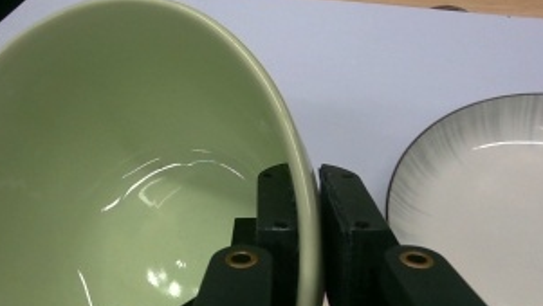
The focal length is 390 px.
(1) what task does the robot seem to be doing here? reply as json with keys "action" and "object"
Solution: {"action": "gripping by the rim", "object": "green bowl"}
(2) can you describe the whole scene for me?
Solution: a black two-finger gripper has its fingers on either side of the rim of a shiny light green bowl. to the right there's a whitish dish with grey streaks around its edge and a dark rim. both are on a pale, bluish-white surface, with a bit of wood-coloured surface at the top right.
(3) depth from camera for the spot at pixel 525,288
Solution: 204 millimetres
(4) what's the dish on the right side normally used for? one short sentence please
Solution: it's normally used for serving food.
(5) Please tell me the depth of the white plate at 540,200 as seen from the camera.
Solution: 231 millimetres
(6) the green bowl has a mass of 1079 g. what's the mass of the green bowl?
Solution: 1079 g
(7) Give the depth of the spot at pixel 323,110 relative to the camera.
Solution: 316 millimetres
